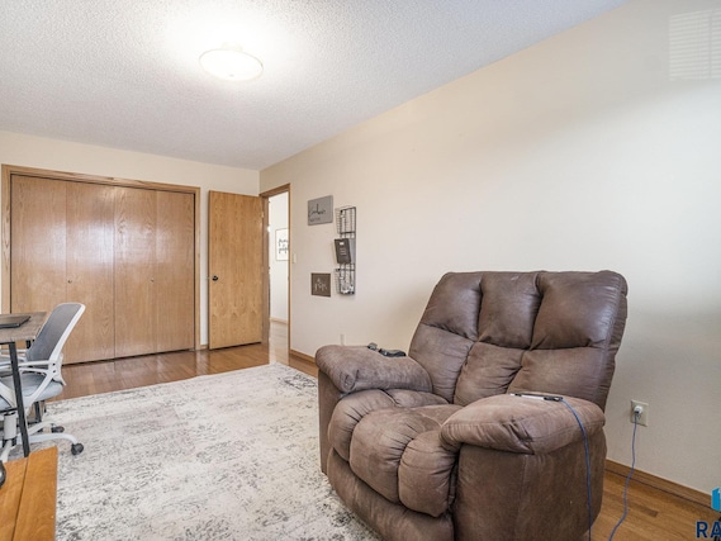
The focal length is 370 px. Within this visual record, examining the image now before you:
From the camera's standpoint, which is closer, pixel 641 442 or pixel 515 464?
pixel 515 464

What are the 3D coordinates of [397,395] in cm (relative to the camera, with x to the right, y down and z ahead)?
(17, 59, 174)

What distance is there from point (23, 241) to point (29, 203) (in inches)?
15.8

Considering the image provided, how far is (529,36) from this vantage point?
7.21 ft

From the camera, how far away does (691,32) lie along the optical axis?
1.75 m

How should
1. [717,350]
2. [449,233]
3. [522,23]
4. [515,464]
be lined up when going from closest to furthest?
1. [515,464]
2. [717,350]
3. [522,23]
4. [449,233]

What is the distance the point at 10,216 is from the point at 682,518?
553 cm

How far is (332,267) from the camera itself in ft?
12.8

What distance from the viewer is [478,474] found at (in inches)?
44.3

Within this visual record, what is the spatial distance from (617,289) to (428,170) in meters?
1.67

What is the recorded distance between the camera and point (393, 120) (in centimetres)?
319

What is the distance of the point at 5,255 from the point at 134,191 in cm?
138

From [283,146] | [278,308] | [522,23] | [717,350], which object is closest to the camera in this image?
[717,350]

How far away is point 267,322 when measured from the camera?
17.5ft

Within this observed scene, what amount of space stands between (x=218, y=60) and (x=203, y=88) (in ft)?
2.31

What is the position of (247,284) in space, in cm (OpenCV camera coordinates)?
(-156, 19, 503)

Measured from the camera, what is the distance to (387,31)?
6.92ft

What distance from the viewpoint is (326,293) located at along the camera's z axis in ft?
13.0

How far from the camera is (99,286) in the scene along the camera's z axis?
409cm

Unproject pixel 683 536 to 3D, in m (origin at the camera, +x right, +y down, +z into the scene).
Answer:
(1.29, 1.07, 1.53)

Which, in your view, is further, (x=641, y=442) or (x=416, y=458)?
(x=641, y=442)

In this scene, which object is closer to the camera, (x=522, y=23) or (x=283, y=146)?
(x=522, y=23)

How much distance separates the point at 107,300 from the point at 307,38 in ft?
12.1
